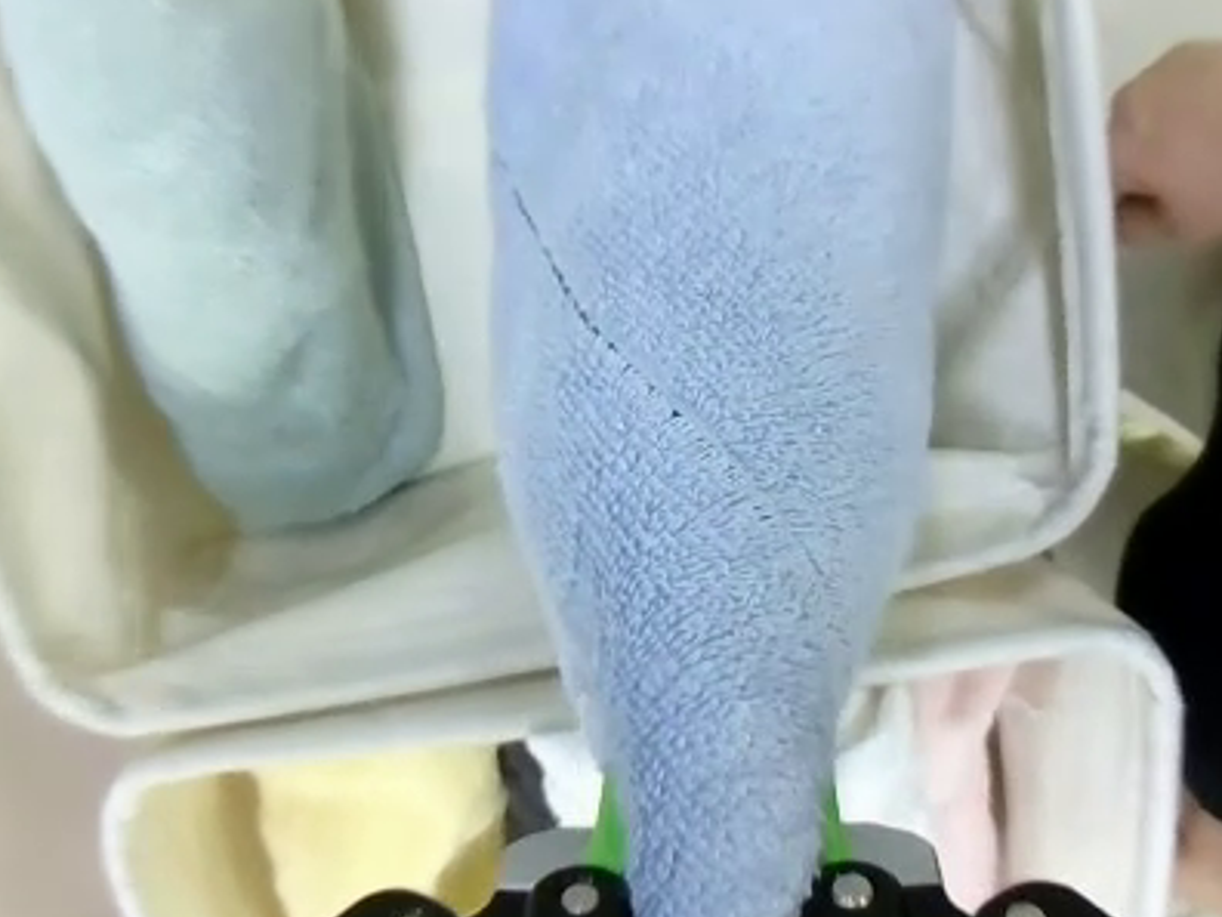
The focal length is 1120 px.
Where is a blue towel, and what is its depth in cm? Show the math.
Location: (723, 4)
Endpoints: (499, 400), (931, 410)
Size in the image = sqrt((931 - 499)^2 + (410 - 400)^2) = 432 px
True size ≈ 5.4 cm
Distance from the camera = focal length * true size / size in the image = 1120 * 5.4 / 432 = 14.0 cm
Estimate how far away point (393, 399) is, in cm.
32.9
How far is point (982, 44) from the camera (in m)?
0.311
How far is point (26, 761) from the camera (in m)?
0.373
